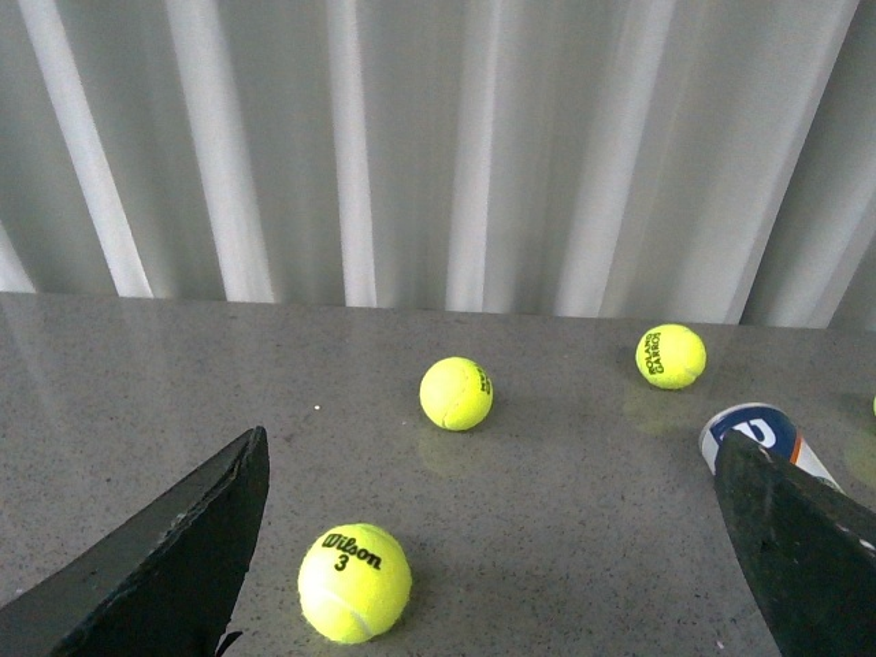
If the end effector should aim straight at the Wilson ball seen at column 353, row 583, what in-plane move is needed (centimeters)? 5.6 cm left / 20.7 cm down
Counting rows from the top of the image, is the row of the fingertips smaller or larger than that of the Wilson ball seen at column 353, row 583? smaller
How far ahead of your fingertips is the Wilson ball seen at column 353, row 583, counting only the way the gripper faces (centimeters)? 12.0 cm
